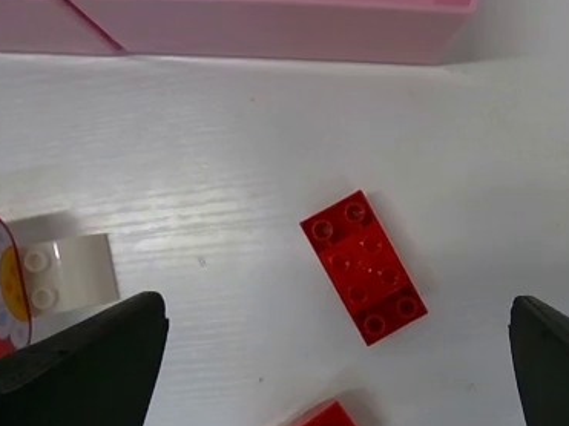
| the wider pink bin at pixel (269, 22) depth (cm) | 24 |
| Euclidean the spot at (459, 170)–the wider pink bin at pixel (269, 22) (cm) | 11 |
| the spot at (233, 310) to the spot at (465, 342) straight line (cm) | 11 |
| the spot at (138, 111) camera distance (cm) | 29 |
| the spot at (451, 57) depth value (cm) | 28 |
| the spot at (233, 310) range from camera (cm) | 29 |
